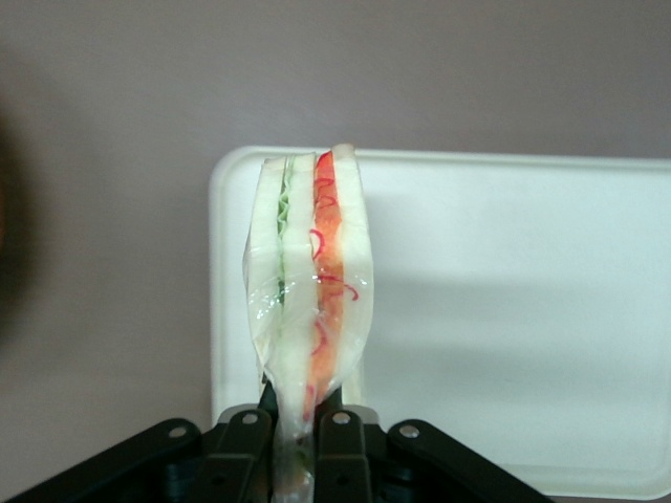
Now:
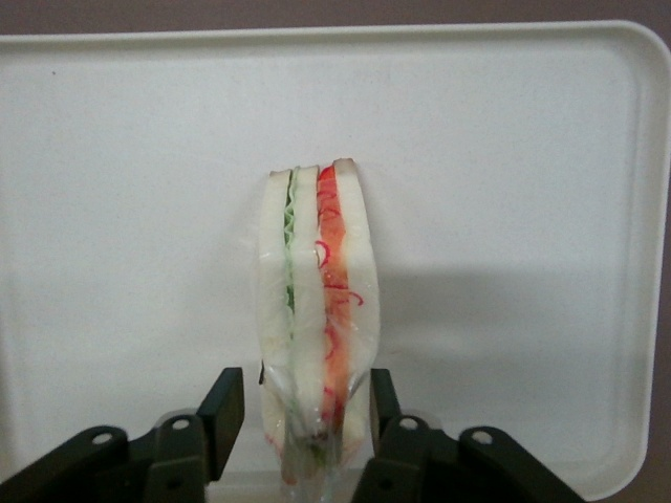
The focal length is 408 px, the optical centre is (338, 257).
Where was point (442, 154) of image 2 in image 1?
[557, 244]
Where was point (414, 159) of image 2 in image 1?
[537, 246]
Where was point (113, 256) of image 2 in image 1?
hidden
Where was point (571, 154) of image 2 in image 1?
[651, 250]
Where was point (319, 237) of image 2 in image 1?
moved
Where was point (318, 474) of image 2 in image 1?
moved
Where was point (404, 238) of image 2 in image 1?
[523, 300]
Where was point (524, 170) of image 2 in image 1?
[615, 259]
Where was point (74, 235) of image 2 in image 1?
hidden
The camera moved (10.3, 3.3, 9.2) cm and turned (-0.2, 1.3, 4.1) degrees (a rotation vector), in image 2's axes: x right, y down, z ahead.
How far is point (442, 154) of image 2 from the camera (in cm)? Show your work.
In image 1: (557, 244)
Lens distortion: small
Corrected for the turn = (557, 244) rotated by (0.2, -1.3, -4.1) degrees = (544, 228)
Parallax in x = 544 - 442 = 102 px
Pixels from centre = 544 - 338 = 206 px
Depth = (focal length × move right - pixels from centre × move ahead) / parallax = (408 × 10.3 - 206 × 9.2) / 102 = (4202.4 - 1895.2) / 102 = 2307.2 / 102 = 22.6 cm
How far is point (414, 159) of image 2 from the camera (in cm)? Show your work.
In image 1: (537, 246)
Lens distortion: small
Corrected for the turn = (537, 246) rotated by (0.2, -1.3, -4.1) degrees = (524, 231)
Parallax in x = 524 - 414 = 110 px
Pixels from centre = 524 - 338 = 186 px
Depth = (focal length × move right - pixels from centre × move ahead) / parallax = (408 × 10.3 - 186 × 9.2) / 110 = (4202.4 - 1711.2) / 110 = 2491.2 / 110 = 22.6 cm
